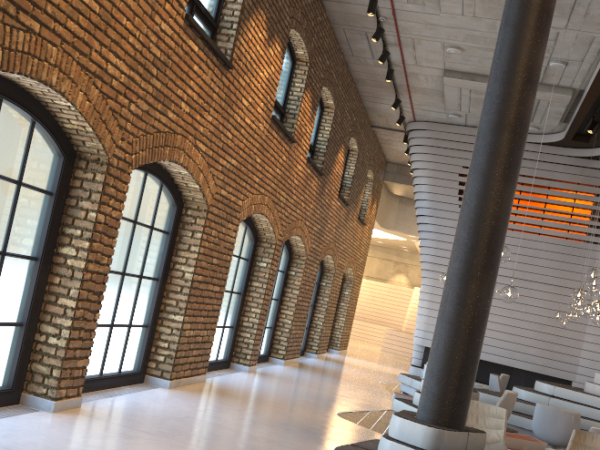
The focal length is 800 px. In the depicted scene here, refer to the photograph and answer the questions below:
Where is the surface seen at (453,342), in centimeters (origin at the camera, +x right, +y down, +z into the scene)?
(115, 88, 601)

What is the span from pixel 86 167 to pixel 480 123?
332 centimetres

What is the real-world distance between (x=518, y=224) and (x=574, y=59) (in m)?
7.05

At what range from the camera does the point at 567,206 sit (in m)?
18.3

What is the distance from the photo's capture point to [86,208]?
689 cm

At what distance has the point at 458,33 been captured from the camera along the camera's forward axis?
1331cm

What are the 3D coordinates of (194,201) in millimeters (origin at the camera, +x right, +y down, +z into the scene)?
(-1272, -276, 9647)

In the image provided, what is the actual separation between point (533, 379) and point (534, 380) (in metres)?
0.03

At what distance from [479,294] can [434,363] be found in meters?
0.61

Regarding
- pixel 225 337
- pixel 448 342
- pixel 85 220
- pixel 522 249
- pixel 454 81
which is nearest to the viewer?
pixel 448 342

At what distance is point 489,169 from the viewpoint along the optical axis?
613 centimetres

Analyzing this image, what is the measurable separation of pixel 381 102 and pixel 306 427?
11064mm

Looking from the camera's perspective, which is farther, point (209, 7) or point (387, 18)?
point (387, 18)

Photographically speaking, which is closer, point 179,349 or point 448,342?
point 448,342

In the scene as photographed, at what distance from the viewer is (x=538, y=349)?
17874mm

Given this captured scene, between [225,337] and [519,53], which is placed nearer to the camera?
[519,53]

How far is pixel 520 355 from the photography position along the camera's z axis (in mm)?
18030

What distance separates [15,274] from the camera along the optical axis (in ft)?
21.2

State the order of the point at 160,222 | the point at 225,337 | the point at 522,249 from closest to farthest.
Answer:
the point at 160,222, the point at 225,337, the point at 522,249

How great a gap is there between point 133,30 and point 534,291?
13.4 metres

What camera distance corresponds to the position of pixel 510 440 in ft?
30.1

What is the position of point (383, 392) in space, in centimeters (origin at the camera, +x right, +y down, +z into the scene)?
(158, 315, 1504)

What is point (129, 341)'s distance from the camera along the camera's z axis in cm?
904
